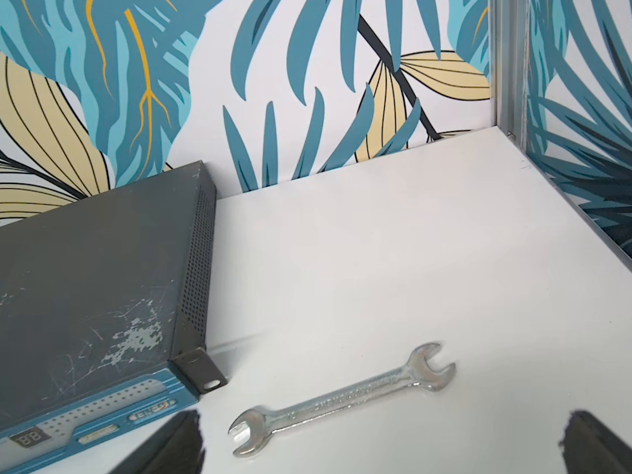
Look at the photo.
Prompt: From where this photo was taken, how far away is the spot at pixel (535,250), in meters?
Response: Roughly 0.286m from the viewpoint.

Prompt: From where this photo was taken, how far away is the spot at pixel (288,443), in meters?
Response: Roughly 0.248m from the viewpoint.

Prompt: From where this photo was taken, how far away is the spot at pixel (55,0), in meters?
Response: Roughly 0.409m from the viewpoint.

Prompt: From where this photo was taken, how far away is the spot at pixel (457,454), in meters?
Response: Roughly 0.207m from the viewpoint.

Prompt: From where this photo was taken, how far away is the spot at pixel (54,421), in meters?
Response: Roughly 0.279m from the viewpoint.

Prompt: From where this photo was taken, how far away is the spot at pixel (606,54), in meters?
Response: Roughly 0.268m from the viewpoint.

